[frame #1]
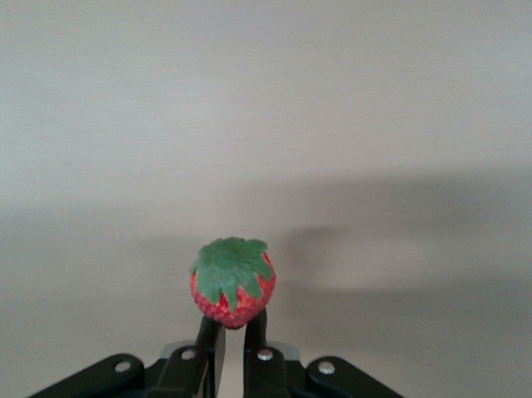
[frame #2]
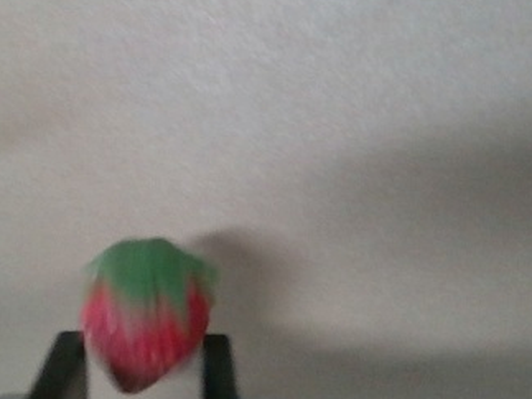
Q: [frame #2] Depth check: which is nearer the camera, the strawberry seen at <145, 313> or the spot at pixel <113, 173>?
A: The strawberry seen at <145, 313>
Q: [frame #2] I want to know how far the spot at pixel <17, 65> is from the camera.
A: 19.9 cm
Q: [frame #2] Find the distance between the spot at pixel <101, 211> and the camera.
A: 20.0 cm
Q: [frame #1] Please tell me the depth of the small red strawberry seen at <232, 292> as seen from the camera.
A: 12.9 cm
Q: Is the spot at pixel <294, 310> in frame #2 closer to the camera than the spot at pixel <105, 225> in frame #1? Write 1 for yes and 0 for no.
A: 1
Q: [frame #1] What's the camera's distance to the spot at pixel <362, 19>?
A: 18.4 cm
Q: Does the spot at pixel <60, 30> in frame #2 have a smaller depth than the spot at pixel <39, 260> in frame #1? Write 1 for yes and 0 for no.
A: 1
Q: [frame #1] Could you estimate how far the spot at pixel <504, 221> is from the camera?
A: 19.0 cm
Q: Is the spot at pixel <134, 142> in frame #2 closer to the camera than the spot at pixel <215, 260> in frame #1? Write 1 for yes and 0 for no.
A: 0
